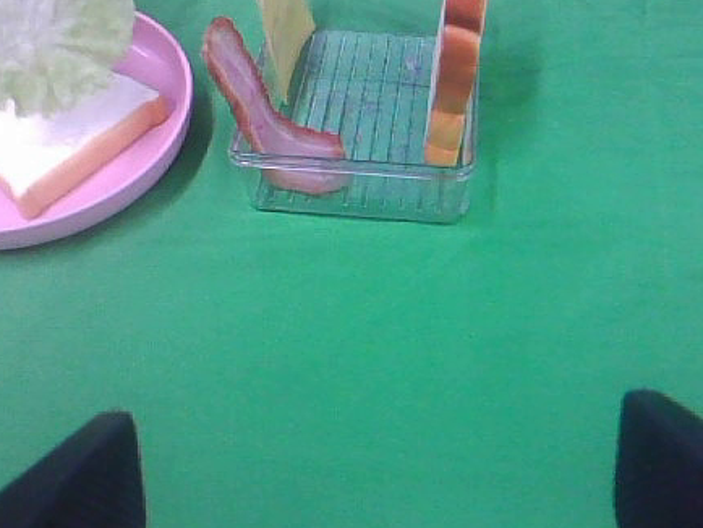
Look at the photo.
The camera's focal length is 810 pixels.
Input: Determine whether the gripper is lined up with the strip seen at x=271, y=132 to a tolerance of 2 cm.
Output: No.
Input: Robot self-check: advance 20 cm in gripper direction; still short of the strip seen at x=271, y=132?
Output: Yes.
